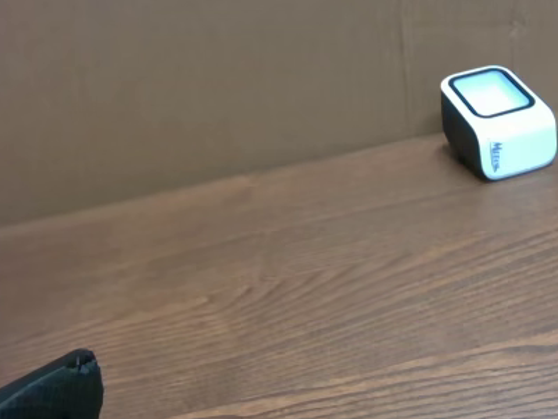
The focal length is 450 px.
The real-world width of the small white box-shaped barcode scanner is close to 114mm.
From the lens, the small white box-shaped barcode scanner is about 471mm away.
